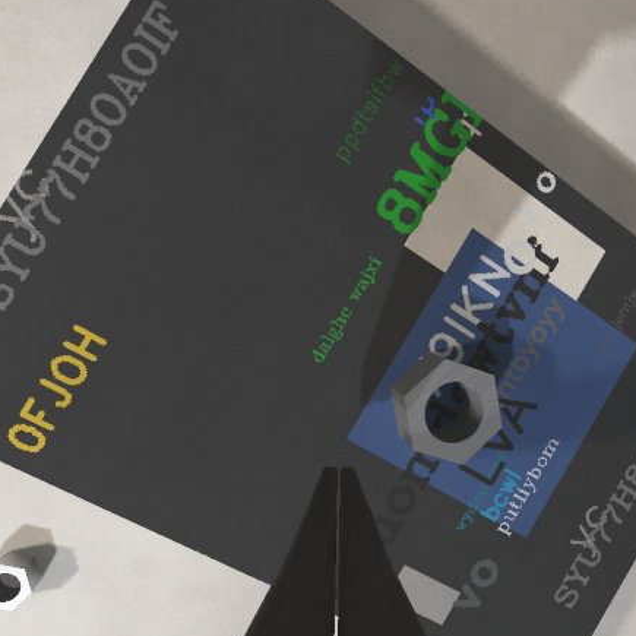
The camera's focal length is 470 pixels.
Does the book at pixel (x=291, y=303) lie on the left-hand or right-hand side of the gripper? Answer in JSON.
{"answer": "left"}
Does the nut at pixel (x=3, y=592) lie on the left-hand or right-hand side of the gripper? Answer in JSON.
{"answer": "left"}
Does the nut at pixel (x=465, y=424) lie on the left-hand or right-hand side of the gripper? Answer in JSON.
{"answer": "right"}
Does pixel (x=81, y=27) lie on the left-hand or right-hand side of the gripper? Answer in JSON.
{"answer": "left"}
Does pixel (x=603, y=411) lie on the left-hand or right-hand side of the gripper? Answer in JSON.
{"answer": "right"}
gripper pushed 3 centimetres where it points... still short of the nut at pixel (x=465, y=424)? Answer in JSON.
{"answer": false}
